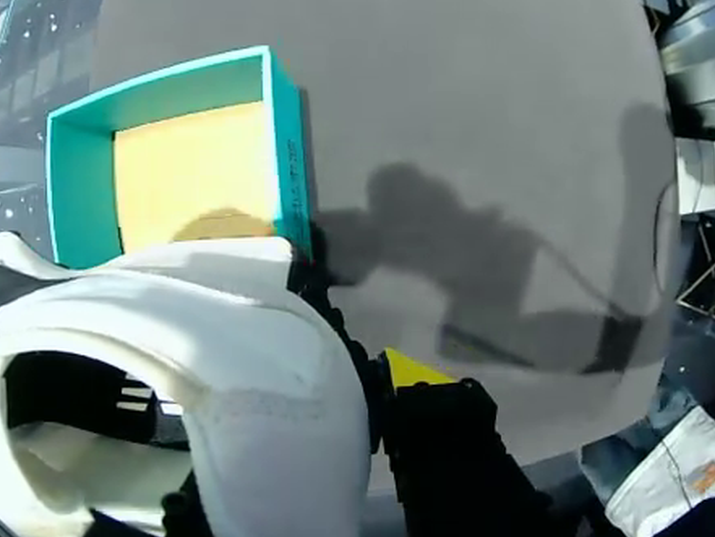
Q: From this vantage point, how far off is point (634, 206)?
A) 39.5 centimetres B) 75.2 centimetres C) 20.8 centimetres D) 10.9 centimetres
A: A
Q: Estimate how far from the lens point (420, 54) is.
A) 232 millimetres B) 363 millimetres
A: B
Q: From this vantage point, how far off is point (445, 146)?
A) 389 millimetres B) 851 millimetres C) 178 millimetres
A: A
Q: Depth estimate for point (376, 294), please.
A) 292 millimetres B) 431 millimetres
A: B
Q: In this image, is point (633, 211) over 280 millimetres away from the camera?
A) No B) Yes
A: B
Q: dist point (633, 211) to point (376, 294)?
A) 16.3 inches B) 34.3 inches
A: A
